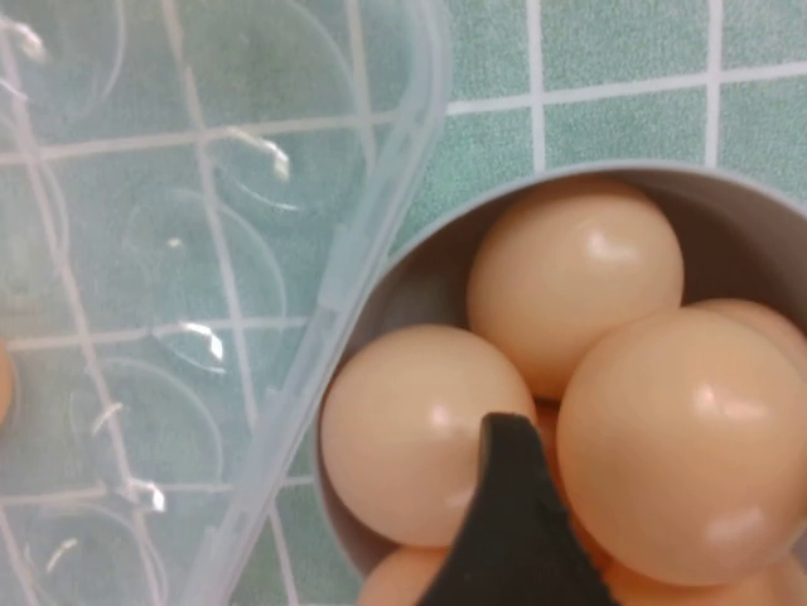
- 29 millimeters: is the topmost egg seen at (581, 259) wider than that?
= Yes.
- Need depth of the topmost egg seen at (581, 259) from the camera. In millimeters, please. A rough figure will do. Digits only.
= 146
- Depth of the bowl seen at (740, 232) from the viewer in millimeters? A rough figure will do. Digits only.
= 165
